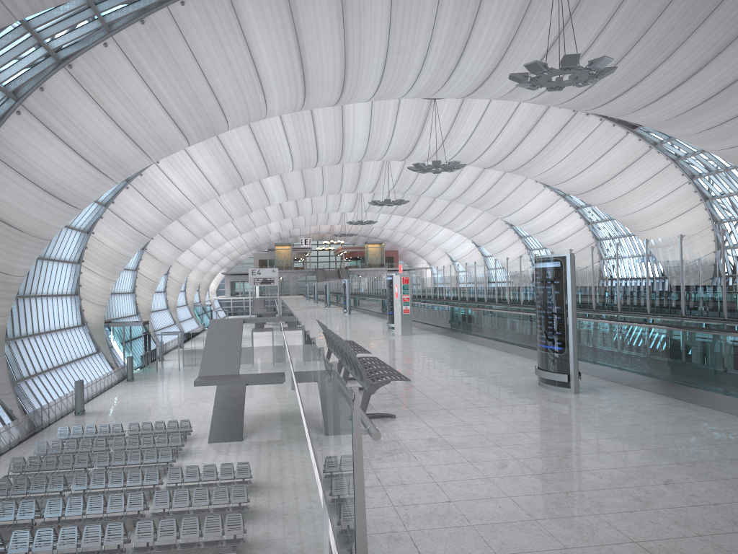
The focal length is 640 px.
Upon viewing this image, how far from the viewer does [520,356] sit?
12.9 meters

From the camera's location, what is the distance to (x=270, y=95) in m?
30.5

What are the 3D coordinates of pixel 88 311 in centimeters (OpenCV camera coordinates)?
(-2045, 249, 4655)

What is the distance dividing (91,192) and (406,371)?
962 inches

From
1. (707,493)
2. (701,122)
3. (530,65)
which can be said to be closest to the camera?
(707,493)

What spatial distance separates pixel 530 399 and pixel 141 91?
2359 cm

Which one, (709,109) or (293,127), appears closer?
(709,109)

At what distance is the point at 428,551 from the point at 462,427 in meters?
3.17

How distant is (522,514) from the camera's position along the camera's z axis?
418 cm

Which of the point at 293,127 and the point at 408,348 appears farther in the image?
the point at 293,127

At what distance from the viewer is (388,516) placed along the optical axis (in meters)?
4.22

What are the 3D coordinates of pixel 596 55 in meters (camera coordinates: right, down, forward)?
(10.92, -10.65, 30.70)

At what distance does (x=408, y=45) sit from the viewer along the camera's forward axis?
95.2 ft

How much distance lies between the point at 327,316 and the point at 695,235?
24.3 metres

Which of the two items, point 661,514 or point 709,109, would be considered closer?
point 661,514

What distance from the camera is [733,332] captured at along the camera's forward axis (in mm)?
7066

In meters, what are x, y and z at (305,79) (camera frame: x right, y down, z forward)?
(-2.99, -9.24, 29.97)

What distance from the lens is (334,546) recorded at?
4.11m

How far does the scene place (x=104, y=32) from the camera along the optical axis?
77.9 feet

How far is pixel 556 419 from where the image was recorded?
23.0 ft

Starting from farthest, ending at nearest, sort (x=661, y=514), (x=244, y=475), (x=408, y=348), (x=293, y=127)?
(x=293, y=127) → (x=244, y=475) → (x=408, y=348) → (x=661, y=514)

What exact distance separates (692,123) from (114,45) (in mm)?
30060

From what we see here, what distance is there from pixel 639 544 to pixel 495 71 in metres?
31.2
